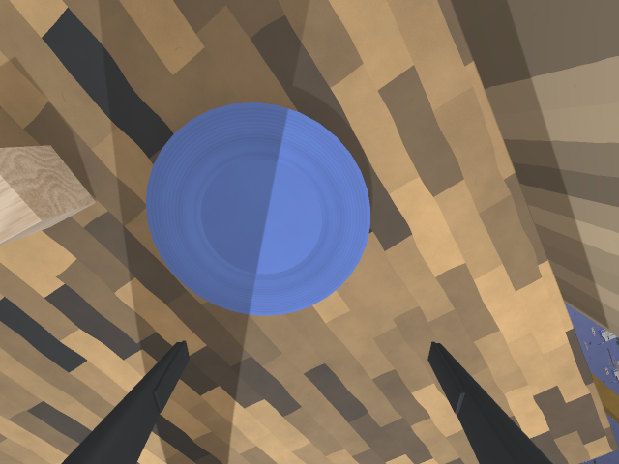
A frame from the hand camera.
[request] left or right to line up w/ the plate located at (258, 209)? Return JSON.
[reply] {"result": "left"}
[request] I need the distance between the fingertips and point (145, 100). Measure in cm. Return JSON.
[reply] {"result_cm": 22.9}
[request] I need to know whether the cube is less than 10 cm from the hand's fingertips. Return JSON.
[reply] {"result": false}
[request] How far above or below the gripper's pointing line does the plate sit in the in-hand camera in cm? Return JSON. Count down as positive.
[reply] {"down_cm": -2.1}
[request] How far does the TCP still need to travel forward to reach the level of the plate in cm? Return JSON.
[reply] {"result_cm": 14.6}
